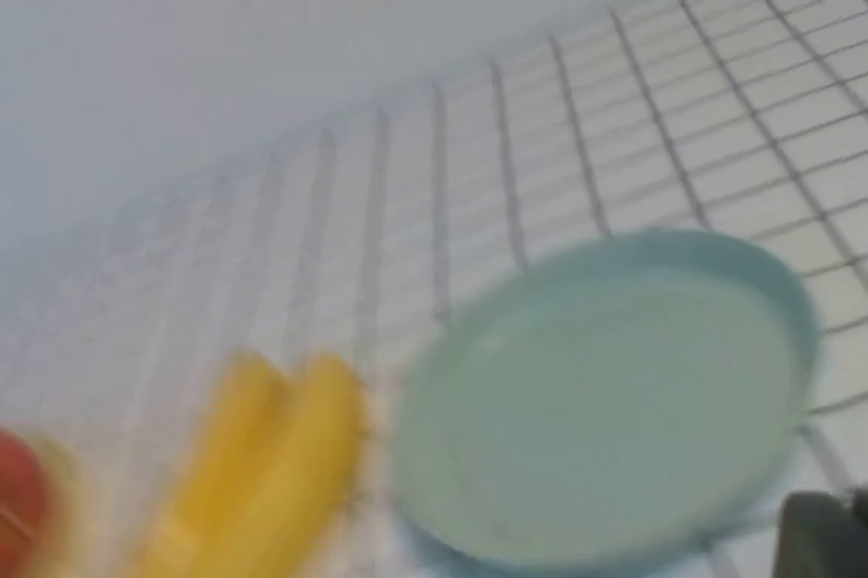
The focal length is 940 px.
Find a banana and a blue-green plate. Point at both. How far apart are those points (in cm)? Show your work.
Banana: at (239, 425), depth ≈ 45.6 cm
Blue-green plate: at (610, 402), depth ≈ 40.5 cm
Difference in the image plane ≈ 17.4 cm
Depth difference = 45.6 - 40.5 = 5.1 cm
Straight-line distance = √(difference in the image plane² + depth difference²) = √(17.4² + 5.1²) = 18.1 cm
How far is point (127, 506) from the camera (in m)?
0.53
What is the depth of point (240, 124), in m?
0.78
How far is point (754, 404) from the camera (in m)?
0.37
